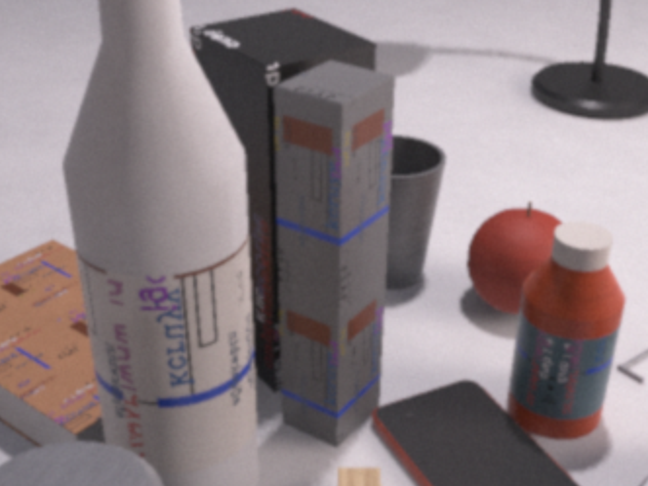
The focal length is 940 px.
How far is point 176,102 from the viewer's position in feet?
1.217

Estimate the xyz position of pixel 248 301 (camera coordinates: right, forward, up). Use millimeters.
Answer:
(-34, 433, -27)

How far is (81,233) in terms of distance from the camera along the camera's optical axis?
39.4 centimetres

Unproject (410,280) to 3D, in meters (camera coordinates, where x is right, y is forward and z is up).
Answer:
(0.061, 0.658, -0.026)

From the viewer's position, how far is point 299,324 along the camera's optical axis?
0.491 meters

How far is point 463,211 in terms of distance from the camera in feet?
2.495

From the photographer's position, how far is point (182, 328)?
40.4 centimetres

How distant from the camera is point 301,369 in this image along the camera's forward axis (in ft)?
1.658

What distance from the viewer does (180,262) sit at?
388 millimetres

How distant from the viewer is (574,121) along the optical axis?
926 millimetres

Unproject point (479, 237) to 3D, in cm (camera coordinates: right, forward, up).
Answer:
(10.2, 61.5, 0.4)

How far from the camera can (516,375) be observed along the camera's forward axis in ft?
1.723
